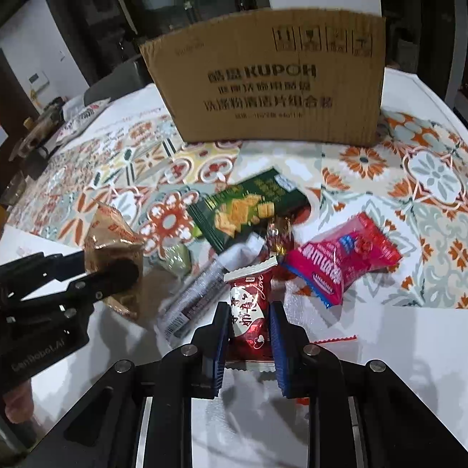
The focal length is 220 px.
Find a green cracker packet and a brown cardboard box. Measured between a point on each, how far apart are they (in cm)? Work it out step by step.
Green cracker packet: pixel (246, 212), depth: about 16.3 cm
Brown cardboard box: pixel (275, 79), depth: about 16.0 cm
Gap in the image plane: about 13.2 cm
Depth gap = 16.3 - 16.0 = 0.3 cm
Distance = sqrt(gap in the image plane^2 + depth gap^2) = sqrt(13.2^2 + 0.3^2) = 13.2 cm
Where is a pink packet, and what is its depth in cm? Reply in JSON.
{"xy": [343, 259], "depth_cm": 12.6}
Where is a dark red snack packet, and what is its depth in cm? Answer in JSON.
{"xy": [250, 309], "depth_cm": 10.8}
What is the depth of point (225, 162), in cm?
23.2
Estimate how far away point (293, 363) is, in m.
0.069
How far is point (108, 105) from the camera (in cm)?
59.8
